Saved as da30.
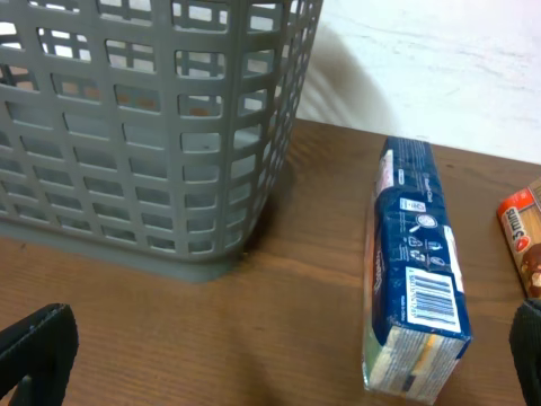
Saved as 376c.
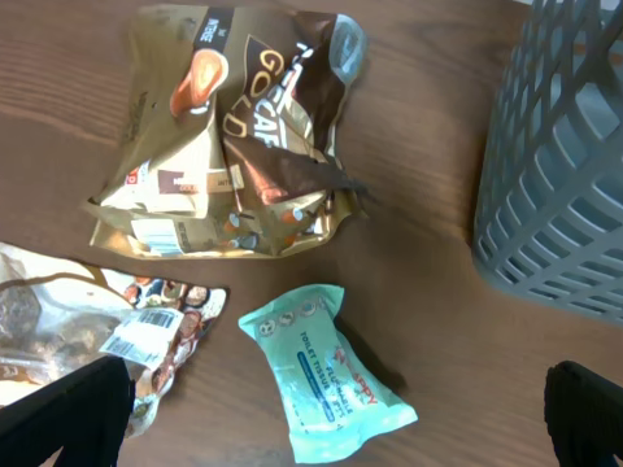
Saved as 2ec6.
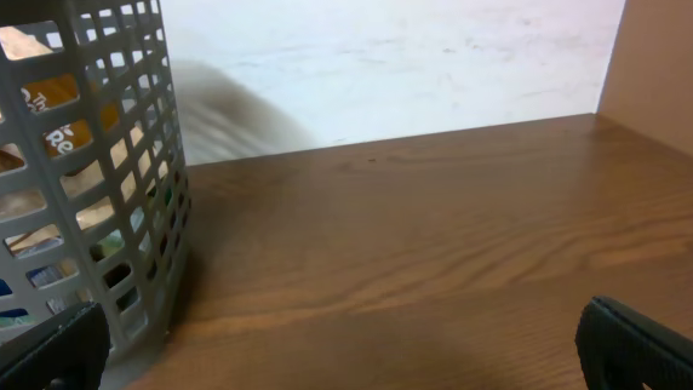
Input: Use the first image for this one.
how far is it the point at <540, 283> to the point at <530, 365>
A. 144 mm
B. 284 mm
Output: B
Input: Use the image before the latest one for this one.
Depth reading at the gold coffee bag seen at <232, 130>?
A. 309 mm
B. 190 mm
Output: A
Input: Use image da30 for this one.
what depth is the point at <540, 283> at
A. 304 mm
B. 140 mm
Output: A
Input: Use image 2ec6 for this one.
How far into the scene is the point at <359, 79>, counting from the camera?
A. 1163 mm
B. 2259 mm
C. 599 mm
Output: C
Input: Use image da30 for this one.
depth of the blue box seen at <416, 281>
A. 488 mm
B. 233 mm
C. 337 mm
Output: B
